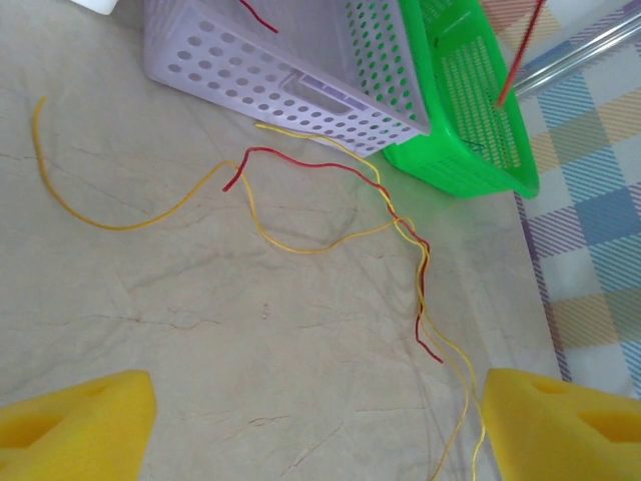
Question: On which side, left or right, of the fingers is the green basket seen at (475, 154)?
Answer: right

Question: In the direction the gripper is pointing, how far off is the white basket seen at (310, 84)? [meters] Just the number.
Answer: 0.23

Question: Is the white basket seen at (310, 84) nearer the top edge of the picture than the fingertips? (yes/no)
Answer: yes

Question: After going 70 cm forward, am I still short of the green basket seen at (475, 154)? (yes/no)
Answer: no

